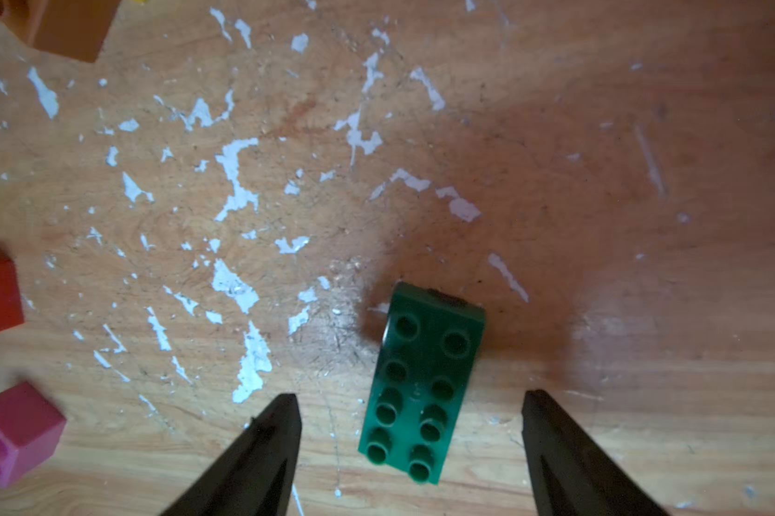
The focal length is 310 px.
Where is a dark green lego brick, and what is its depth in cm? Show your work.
Pixel: (434, 325)
Opposite edges: (375, 370), (463, 397)
Span in the image = sqrt((463 - 375)^2 + (397 - 370)^2) = 92 px
Real span: about 3.0 cm
Depth = focal length * real span / span in the image = 310 * 3.0 / 92 = 10.1 cm
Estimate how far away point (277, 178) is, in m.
0.116
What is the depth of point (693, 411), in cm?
10.0
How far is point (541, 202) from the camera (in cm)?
9.9
